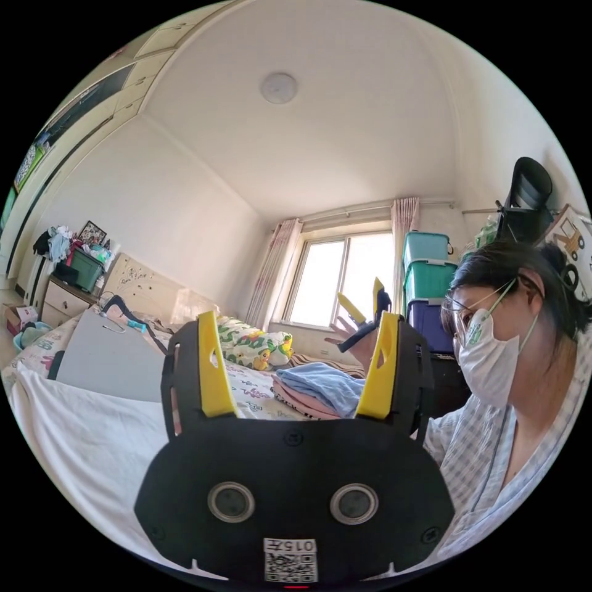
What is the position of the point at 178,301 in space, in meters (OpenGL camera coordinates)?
(-1.985, -0.013, -2.480)

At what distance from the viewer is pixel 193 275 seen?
278.7 centimetres

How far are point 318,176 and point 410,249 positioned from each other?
2201mm

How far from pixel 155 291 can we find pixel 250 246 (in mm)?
2327

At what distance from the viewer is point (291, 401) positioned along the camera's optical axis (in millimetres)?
772

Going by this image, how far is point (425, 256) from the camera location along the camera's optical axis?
4.653ft

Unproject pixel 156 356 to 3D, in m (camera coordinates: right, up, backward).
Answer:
(-0.811, -0.319, -0.762)

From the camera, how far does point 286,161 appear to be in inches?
96.98

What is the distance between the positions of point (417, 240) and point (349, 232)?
1905 millimetres

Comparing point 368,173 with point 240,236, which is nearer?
point 368,173

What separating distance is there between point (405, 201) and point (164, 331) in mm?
4337

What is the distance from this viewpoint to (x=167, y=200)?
7.131ft

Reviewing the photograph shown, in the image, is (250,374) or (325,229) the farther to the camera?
(325,229)

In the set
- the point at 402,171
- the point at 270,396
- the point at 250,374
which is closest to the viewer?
the point at 270,396

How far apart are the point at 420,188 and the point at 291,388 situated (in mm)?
3568

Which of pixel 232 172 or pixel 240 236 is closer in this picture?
pixel 232 172

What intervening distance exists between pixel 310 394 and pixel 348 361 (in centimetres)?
151.4

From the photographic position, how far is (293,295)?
3.37 m

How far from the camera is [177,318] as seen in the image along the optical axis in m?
2.41

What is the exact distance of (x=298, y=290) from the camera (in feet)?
11.14

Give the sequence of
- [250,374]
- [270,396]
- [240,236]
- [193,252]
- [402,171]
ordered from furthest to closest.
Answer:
[240,236]
[193,252]
[402,171]
[250,374]
[270,396]

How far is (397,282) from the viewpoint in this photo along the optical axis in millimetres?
1961

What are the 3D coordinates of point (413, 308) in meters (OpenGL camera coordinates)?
(1.018, -0.061, -1.319)
